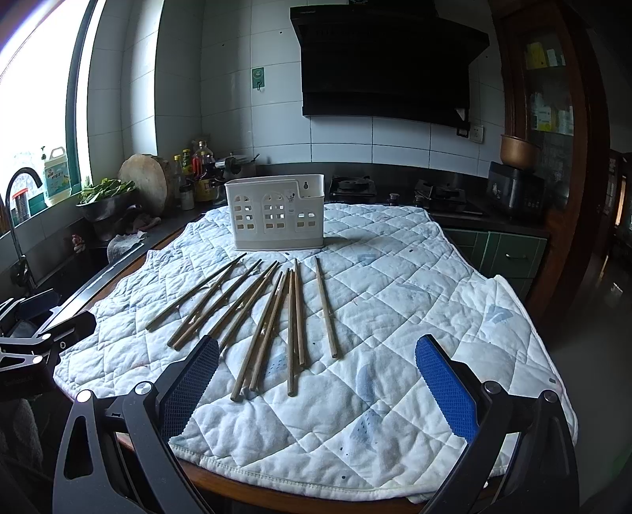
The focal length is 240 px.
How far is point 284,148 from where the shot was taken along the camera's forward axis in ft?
3.951

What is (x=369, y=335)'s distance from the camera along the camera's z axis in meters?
0.279

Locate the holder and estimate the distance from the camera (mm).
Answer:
(276, 218), 457 mm

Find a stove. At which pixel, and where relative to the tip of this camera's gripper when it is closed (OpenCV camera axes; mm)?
(351, 186), offset (155, -391, 864)

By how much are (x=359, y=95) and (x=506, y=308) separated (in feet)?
3.765

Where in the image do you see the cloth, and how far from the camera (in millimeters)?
(394, 316), 305 millimeters

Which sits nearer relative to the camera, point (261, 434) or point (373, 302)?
point (261, 434)

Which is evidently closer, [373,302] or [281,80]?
[373,302]

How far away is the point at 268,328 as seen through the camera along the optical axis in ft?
0.929

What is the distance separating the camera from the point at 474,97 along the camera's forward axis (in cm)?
88.7

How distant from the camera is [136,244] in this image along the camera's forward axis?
0.620 m

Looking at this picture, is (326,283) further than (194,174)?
No

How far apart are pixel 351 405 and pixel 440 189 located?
1027 mm

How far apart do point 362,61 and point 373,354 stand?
4.144 ft

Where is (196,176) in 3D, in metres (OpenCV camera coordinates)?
(-0.525, -0.413, 0.934)

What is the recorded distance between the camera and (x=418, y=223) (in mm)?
626

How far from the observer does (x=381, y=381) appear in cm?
21.8

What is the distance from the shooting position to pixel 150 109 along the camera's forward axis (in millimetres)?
735

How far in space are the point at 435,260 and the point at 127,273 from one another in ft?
2.233

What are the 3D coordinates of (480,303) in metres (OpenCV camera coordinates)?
(0.244, 0.050, 0.297)
